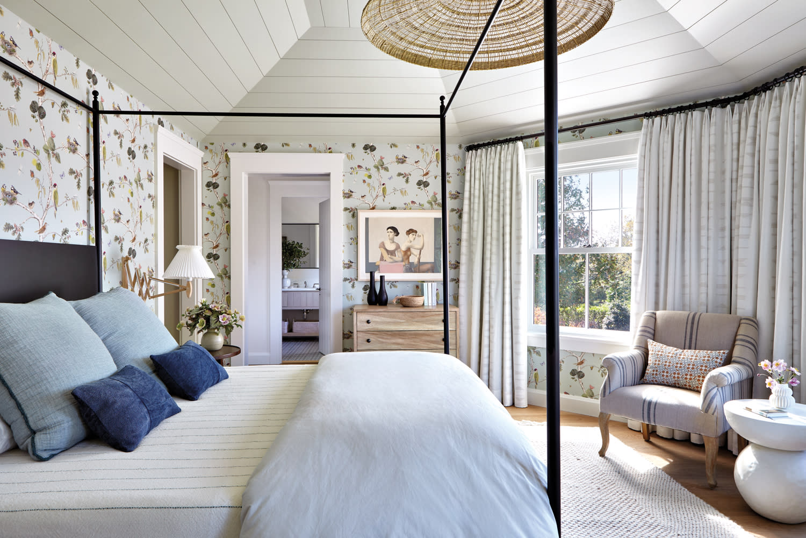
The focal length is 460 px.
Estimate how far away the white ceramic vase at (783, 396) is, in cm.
227.7
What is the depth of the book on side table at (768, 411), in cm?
224.4
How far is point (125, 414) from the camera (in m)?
1.400
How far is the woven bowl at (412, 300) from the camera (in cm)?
401.6
